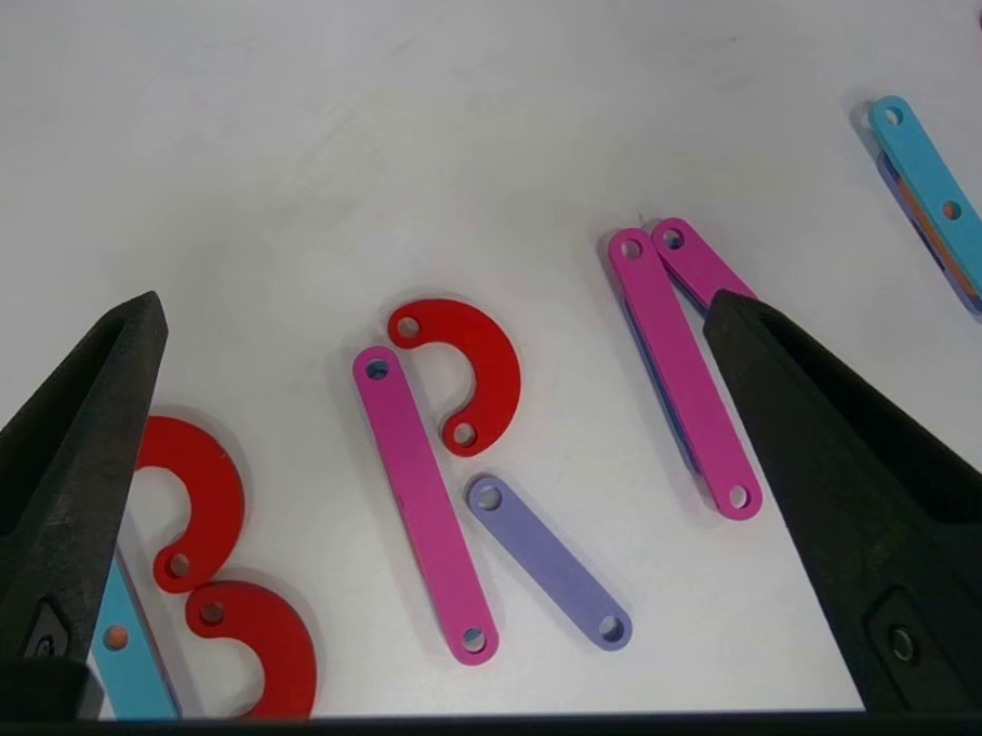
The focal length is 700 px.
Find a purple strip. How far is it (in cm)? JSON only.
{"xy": [549, 564], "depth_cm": 28.3}
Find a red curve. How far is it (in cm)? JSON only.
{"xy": [498, 369], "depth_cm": 29.4}
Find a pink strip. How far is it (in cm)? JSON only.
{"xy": [421, 497], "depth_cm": 27.8}
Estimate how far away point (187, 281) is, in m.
0.298
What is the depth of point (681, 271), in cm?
30.0
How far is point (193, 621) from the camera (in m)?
0.267
